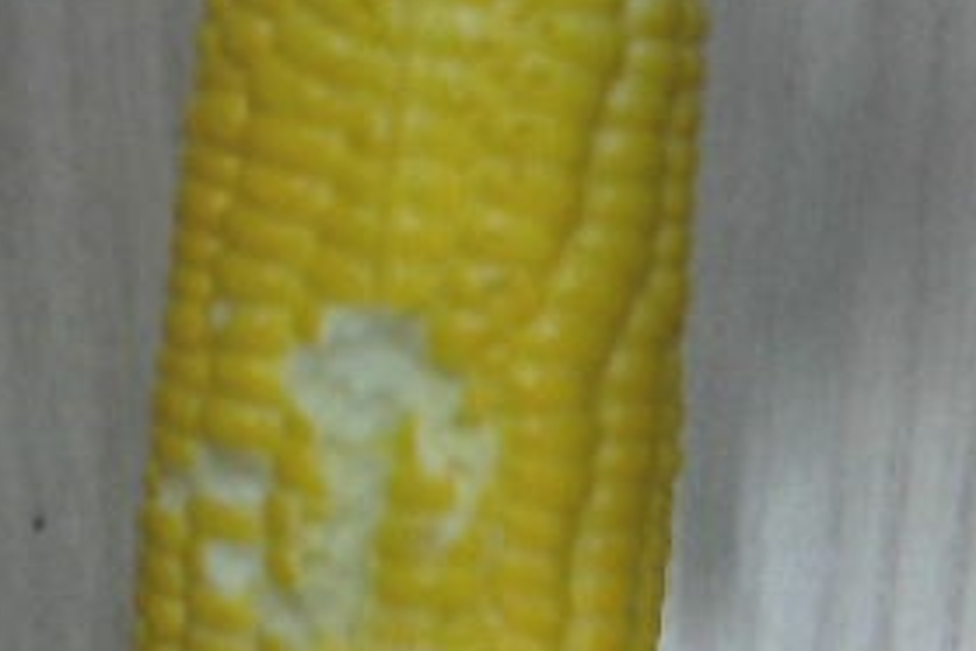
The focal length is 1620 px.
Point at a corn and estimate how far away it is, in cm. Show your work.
Location: (414, 390)
Opposite edges: (155, 403), (677, 459)
Size in pixels = √((677 − 155)² + (459 − 403)²) = 525 px
Real size ≈ 4.6 cm
Depth = focal length × real size / size in pixels = 1620 × 4.6 / 525 = 14.2 cm
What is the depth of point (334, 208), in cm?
13.0
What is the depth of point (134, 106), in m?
0.163
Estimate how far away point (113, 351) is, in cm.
16.9
